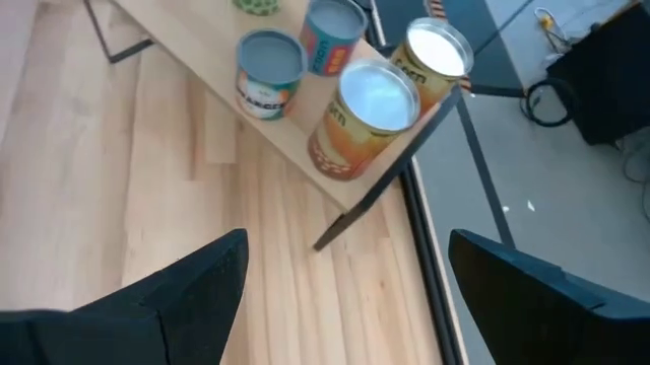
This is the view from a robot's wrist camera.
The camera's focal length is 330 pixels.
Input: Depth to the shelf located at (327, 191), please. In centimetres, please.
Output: 33 cm.
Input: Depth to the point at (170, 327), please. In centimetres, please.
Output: 6 cm.
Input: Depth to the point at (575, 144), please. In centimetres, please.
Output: 199 cm.
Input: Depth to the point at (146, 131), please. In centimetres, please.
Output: 45 cm.
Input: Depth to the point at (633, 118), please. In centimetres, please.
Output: 182 cm.
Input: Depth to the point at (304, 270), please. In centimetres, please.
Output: 44 cm.
